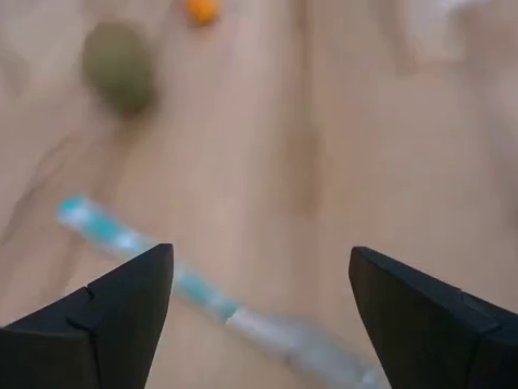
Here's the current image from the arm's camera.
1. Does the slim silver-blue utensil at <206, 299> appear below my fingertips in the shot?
Yes.
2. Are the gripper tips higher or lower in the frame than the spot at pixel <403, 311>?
The gripper tips are higher in the frame.
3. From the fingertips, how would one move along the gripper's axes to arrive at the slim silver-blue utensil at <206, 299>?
From the current fingertip position, the slim silver-blue utensil at <206, 299> is reached by moving 0.026 meters to the left, 0.056 meters down and 0.056 meters forward.
